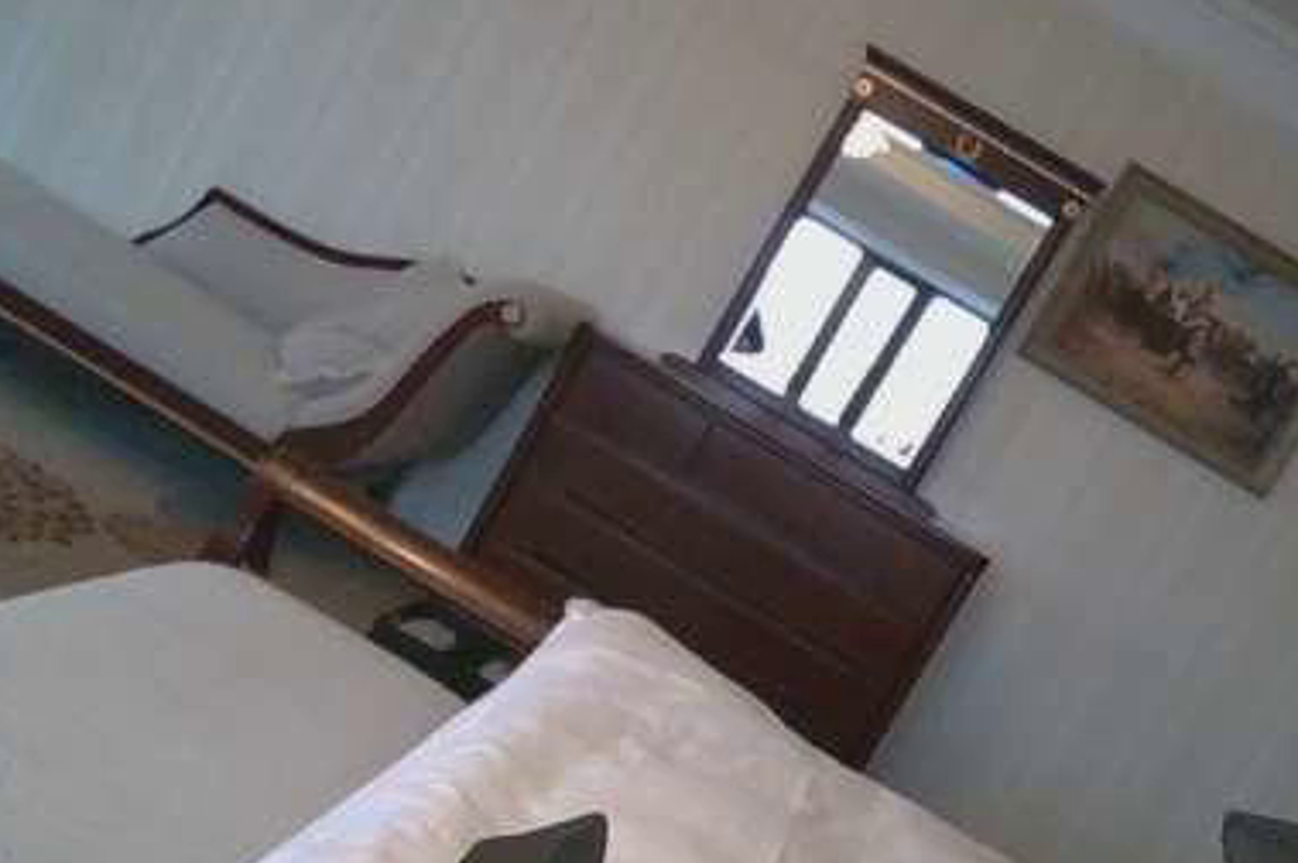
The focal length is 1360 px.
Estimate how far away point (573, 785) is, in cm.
124.3
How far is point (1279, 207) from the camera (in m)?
3.632
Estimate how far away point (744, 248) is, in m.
3.679
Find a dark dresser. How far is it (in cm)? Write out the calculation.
Location: (652, 498)
Endpoints: (529, 433), (929, 651)
Apparent size = √((929 - 529)² + (651 - 433)²) = 456 px
True size ≈ 110.8 cm
Distance from the camera = focal length × true size / apparent size = 1360 × 110.8 / 456 = 330.5 cm
